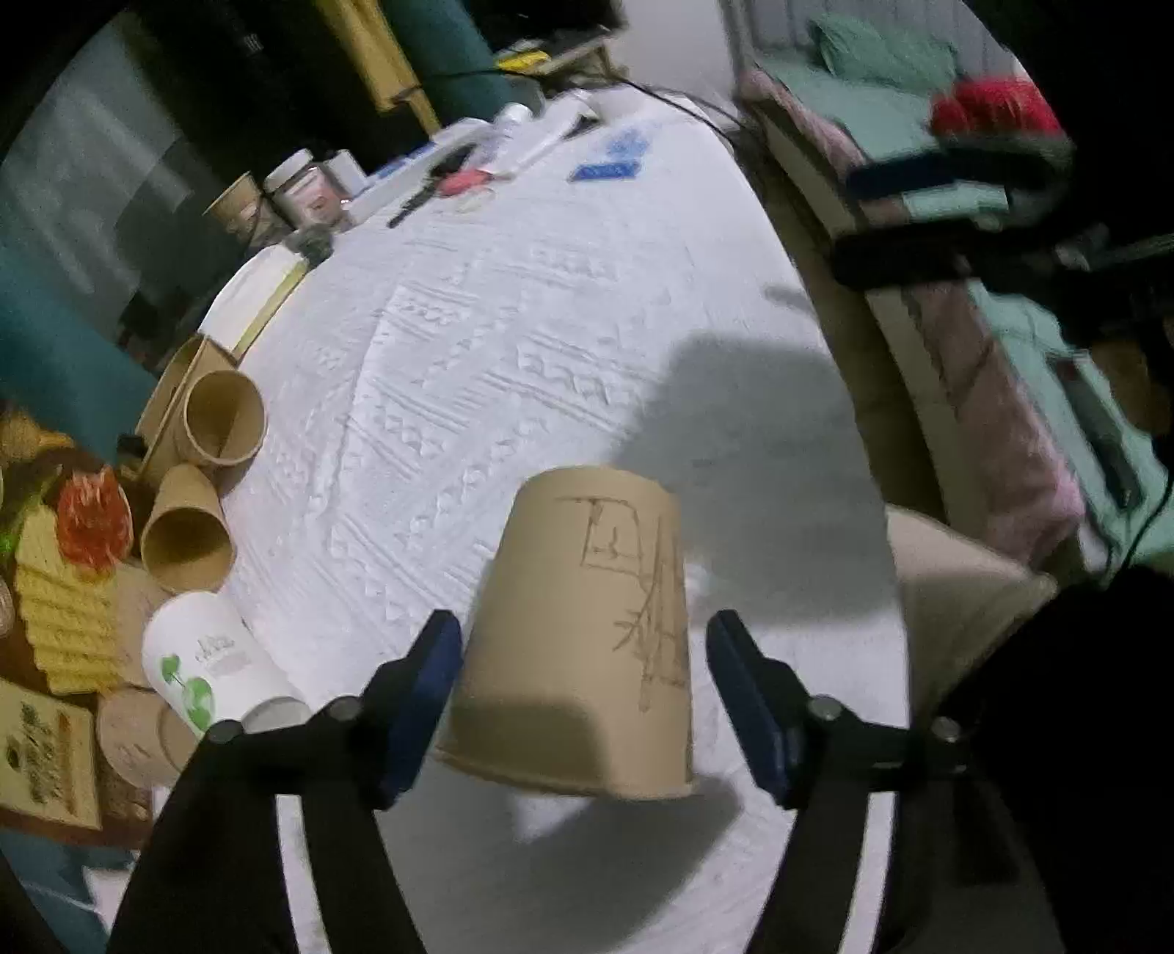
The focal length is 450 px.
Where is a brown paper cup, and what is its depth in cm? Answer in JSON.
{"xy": [572, 690], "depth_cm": 8.8}
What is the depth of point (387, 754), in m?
0.07
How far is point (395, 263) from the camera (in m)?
0.32
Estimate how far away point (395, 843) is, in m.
0.14
